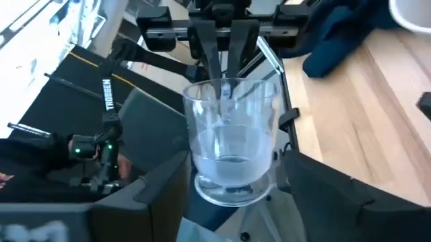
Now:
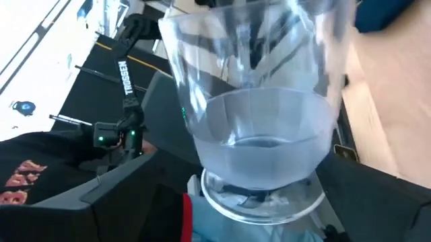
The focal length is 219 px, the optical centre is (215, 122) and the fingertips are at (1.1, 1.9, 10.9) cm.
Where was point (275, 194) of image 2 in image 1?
[240, 189]
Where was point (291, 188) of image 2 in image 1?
[249, 185]
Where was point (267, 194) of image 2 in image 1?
[236, 189]
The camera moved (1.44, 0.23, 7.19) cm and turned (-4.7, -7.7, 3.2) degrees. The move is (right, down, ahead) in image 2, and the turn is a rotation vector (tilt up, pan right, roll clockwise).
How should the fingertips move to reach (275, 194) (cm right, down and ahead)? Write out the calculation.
In image 1: (240, 189)
Lens distortion: small
Without the rotation = (240, 189) rotated by (4.7, 7.7, -3.2) degrees = (273, 169)
Shift in y = 169 − 194 = -25 px
Pixels from centre = 169 − 122 = 47 px
Depth = (focal length × move down − pixels from centre × move ahead) / shift = (219 × 0.23 − 47 × 7.19) / (-25) = (50.37 − 337.93) / (-25) = -287.56 / (-25) = 11.5 cm
Right of the camera = (x − centre x) × depth / focal length = (275 − 215) × 11.5 / 219 = 3.2 cm
Down from the camera = (y − centre y) × depth / focal length = (194 − 122) × 11.5 / 219 = 3.8 cm
Offset = (right, down, depth) − fingertips = (3.2, 3.8, 11.5) − (1.1, 1.9, 10.9) = (2.1, 1.9, 0.6) cm
Between the fingers? no
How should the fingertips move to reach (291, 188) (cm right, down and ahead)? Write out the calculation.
In image 1: (249, 185)
Lens distortion: small
Without the rotation = (249, 185) rotated by (4.7, 7.7, -3.2) degrees = (282, 165)
Shift in y = 165 − 188 = -23 px
Pixels from centre = 165 − 122 = 43 px
Depth = (focal length × move down − pixels from centre × move ahead) / shift = (219 × 0.23 − 43 × 7.19) / (-23) = (50.37 − 309.17) / (-23) = -258.8 / (-23) = 11.3 cm
Right of the camera = (x − centre x) × depth / focal length = (291 − 215) × 11.3 / 219 = 3.9 cm
Down from the camera = (y − centre y) × depth / focal length = (188 − 122) × 11.3 / 219 = 3.4 cm
Offset = (right, down, depth) − fingertips = (3.9, 3.4, 11.3) − (1.1, 1.9, 10.9) = (2.8, 1.5, 0.4) cm
Between the fingers? maybe
